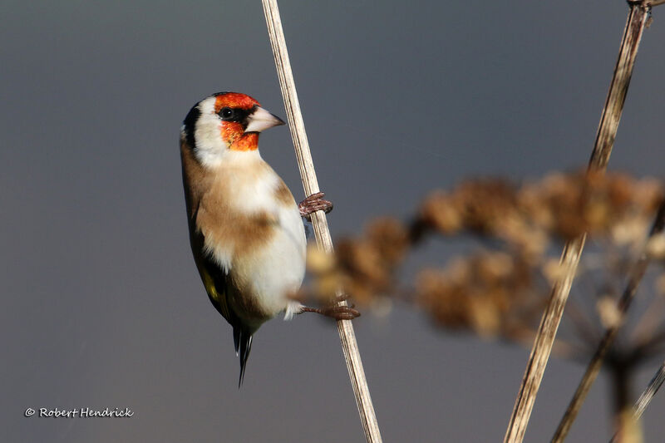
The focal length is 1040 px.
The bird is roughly 2 inches across.
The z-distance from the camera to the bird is 15 inches.
